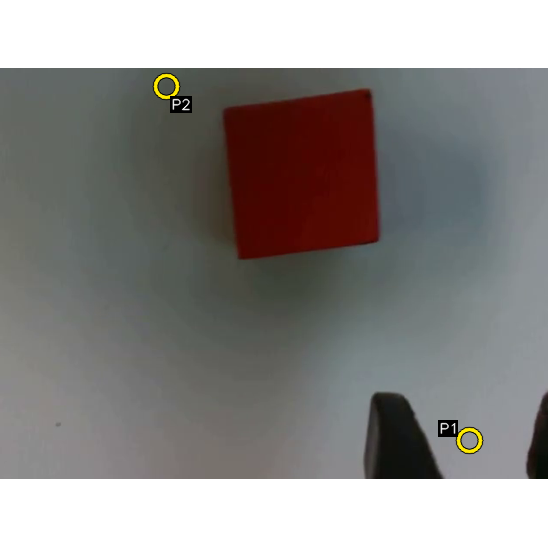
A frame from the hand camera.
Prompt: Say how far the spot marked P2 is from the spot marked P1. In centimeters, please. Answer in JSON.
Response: {"answer_cm": 20.6}

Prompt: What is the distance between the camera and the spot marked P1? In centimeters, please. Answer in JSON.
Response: {"answer_cm": 24.0}

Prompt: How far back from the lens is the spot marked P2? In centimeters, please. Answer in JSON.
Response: {"answer_cm": 22.6}

